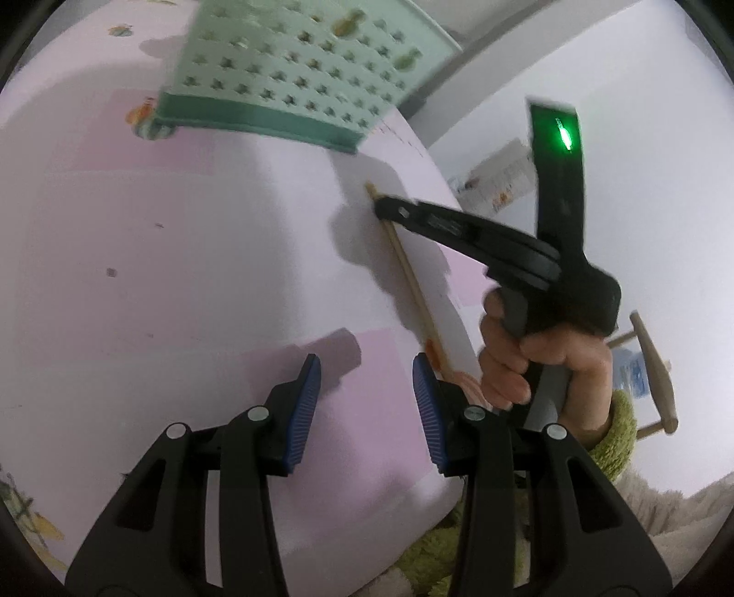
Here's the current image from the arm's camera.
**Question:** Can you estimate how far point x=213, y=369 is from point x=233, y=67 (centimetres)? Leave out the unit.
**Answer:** 16.5

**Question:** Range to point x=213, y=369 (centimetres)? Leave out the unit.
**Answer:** 9.7

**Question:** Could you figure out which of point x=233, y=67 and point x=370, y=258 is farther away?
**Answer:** point x=370, y=258

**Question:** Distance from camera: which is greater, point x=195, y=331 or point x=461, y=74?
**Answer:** point x=461, y=74

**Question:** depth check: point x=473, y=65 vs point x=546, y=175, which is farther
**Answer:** point x=473, y=65

